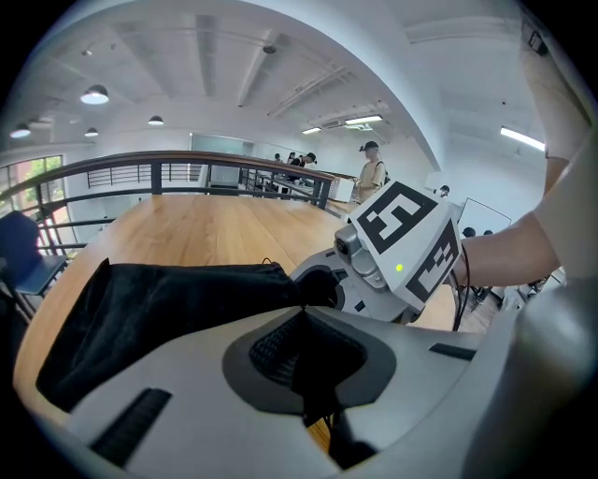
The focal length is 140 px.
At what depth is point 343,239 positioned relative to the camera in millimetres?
129

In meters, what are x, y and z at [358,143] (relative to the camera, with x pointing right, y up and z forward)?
(2.089, 3.357, 4.288)

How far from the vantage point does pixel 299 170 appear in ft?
3.291

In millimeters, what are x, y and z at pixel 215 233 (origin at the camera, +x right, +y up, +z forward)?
(-232, 11, 355)

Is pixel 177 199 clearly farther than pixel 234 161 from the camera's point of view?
No

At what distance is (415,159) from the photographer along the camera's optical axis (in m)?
3.015

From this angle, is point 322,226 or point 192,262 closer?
point 192,262

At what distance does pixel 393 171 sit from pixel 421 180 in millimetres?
902

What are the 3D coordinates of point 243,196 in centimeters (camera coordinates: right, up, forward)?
(-33.4, 24.1, 78.7)

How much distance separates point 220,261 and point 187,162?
79.8cm

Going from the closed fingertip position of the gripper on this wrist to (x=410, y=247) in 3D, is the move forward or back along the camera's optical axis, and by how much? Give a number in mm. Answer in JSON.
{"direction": "back", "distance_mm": 34}

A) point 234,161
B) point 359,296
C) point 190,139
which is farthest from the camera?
point 190,139

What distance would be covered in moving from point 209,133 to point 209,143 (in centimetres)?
46.1

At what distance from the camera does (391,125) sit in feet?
9.779

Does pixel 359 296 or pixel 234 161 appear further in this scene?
pixel 234 161

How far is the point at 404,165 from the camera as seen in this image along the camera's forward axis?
331.4 centimetres

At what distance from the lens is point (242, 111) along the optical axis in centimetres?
412.2

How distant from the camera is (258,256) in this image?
0.308m

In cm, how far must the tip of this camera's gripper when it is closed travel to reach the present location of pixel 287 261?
21.0

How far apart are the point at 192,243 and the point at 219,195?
20.64 inches

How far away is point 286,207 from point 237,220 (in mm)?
350

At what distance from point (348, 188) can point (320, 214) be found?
98.5 cm

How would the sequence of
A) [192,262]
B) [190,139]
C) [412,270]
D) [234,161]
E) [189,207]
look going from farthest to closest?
[190,139] > [234,161] > [189,207] > [192,262] > [412,270]

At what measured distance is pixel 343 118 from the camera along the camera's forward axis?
3573 millimetres

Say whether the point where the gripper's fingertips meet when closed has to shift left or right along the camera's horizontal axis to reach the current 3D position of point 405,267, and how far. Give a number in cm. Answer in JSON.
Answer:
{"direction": "right", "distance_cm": 5.7}

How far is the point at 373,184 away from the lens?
5.810 feet

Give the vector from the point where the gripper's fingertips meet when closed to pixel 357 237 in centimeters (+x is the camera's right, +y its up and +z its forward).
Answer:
(4.5, 5.4, 1.5)
